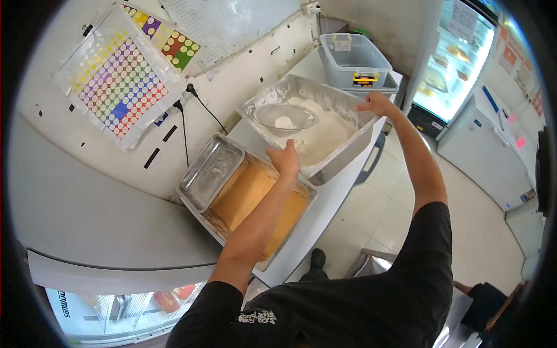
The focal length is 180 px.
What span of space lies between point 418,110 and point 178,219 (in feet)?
7.06

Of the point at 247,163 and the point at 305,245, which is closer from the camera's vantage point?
the point at 305,245

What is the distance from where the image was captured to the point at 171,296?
23.76 inches

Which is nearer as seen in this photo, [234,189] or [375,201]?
[234,189]

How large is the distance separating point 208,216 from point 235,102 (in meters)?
0.62

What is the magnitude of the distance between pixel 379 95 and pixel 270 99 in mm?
515

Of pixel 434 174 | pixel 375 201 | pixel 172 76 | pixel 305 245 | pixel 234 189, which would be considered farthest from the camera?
pixel 375 201

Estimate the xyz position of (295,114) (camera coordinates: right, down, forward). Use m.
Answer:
(0.067, -0.256, 0.762)

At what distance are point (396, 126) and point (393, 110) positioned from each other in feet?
0.15

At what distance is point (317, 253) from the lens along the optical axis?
1.33 metres

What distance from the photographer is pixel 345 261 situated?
129.6 centimetres

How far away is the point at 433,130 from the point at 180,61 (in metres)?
2.14

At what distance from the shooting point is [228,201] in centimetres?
73.1

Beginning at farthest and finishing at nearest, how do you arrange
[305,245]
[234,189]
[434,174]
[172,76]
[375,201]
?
[375,201] > [234,189] > [305,245] > [172,76] > [434,174]

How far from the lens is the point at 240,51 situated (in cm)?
72.7

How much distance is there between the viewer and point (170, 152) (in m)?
0.74

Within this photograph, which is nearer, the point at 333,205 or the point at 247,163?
the point at 333,205

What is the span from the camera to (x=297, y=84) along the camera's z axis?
2.499 ft

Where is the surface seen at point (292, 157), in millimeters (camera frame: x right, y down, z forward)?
(28, -36, 430)

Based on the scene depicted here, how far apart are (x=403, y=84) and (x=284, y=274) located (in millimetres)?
2242

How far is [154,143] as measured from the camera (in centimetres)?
63.7

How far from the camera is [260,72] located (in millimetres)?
935

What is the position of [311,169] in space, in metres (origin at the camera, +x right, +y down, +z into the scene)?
(0.072, -0.007, 0.418)
